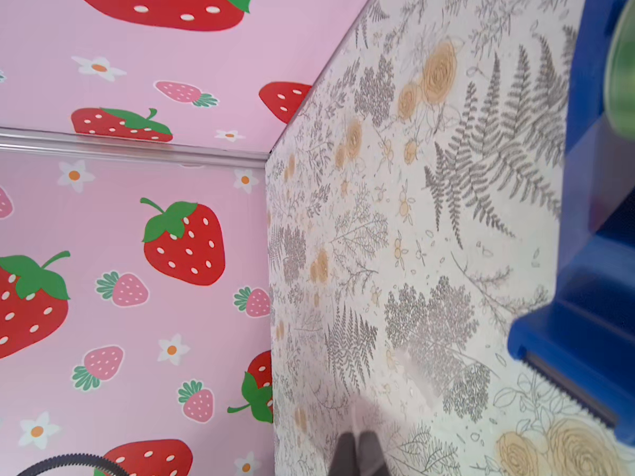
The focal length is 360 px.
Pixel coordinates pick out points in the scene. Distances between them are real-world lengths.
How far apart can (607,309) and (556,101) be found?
0.11 m

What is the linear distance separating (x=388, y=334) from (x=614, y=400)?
0.823 feet

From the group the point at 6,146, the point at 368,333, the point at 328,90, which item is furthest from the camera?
the point at 6,146

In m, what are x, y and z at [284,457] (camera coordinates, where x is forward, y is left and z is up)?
(0.721, 0.062, -0.415)

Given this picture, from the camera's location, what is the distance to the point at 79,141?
2.631ft

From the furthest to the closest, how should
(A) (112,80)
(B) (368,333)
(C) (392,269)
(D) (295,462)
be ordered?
(D) (295,462) > (A) (112,80) > (B) (368,333) > (C) (392,269)

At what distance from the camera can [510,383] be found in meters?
0.19

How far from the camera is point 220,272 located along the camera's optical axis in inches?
34.61

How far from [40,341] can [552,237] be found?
35.61 inches

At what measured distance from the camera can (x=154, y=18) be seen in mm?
459

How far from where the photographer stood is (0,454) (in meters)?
0.73

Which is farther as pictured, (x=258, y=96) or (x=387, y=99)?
(x=258, y=96)

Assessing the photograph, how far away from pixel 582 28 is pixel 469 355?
0.604 ft

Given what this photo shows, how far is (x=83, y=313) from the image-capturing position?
0.79 m

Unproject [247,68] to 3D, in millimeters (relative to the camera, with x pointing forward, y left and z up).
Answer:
(556, 100, 234)

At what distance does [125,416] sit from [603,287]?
0.91 metres

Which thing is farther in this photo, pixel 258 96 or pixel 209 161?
pixel 209 161

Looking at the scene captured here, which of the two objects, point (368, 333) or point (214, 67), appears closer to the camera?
point (368, 333)

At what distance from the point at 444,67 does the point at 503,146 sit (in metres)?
0.08

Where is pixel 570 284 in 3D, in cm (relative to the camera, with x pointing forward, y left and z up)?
(11.2, -8.7, -1.5)

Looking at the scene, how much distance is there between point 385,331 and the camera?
329mm

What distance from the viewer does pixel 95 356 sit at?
788 mm

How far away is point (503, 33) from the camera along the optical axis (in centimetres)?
19.9
